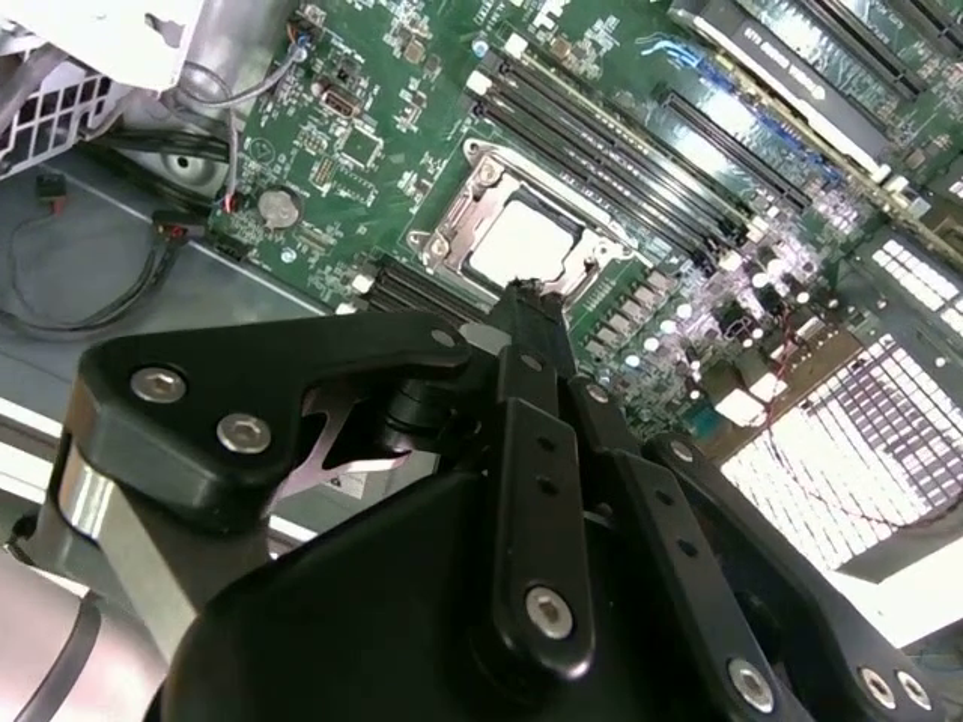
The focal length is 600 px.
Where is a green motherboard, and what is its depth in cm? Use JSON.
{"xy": [453, 149], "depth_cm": 28.3}
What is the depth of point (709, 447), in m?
0.353
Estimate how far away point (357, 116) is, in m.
0.277
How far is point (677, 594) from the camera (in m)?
0.073
